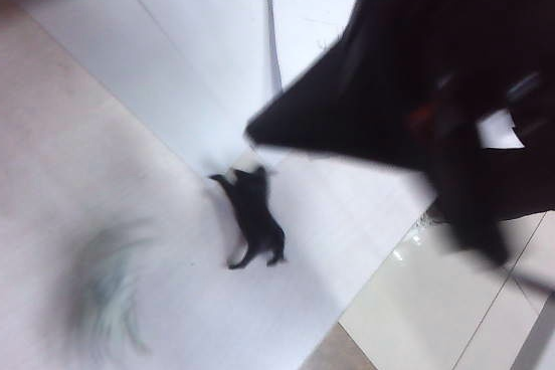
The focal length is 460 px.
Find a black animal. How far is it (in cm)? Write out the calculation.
Position in the image: (247, 194)
Edge pixels: (239, 170), (257, 254)
Span in pixels = sqrt((257 - 239)**2 + (254 - 170)**2) = 86 px
Real span ~ 4.9 cm
Depth = focal length * real span / span in pixels = 460 * 4.9 / 86 = 26.2 cm
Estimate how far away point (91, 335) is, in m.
0.21
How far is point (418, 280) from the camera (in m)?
1.27
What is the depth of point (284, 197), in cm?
27.0
